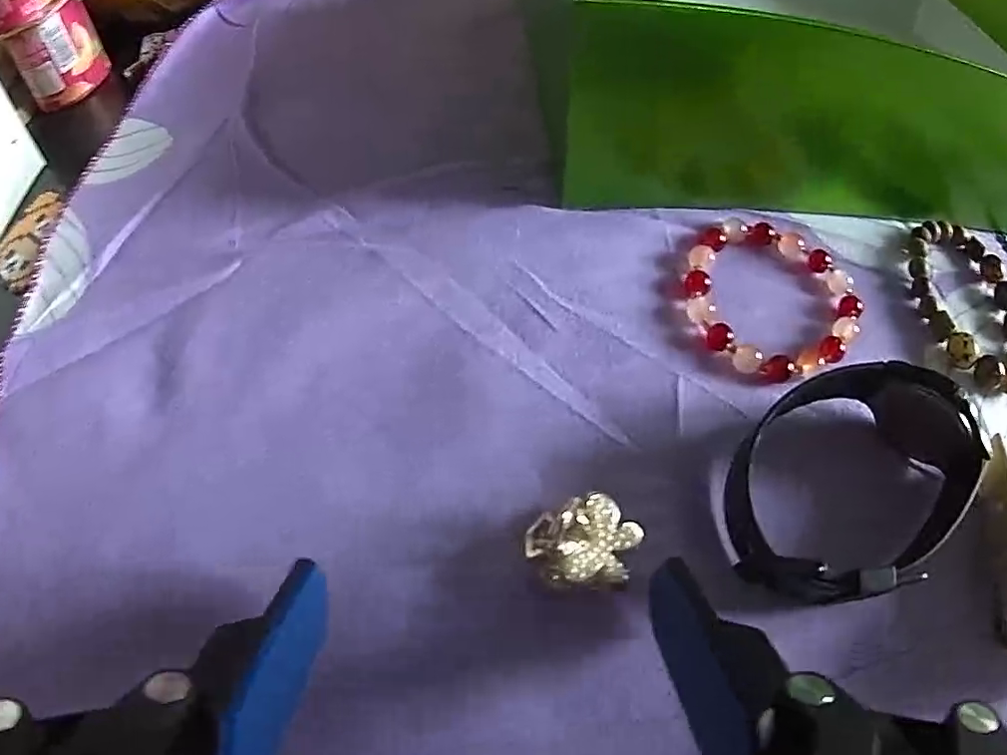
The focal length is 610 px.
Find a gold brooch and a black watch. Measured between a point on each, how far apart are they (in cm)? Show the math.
Gold brooch: pixel (580, 543), depth ≈ 12.4 cm
Black watch: pixel (850, 470), depth ≈ 14.0 cm
Difference across the image ≈ 7.7 cm
Depth difference = 14.0 - 12.4 = 1.6 cm
Straight-line distance = √(difference across the image² + depth difference²) = √(7.7² + 1.6²) = 7.9 cm
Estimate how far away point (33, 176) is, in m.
0.225
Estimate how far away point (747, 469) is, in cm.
12.5
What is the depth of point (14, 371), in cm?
16.7
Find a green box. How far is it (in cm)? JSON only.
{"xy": [835, 116], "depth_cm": 14.5}
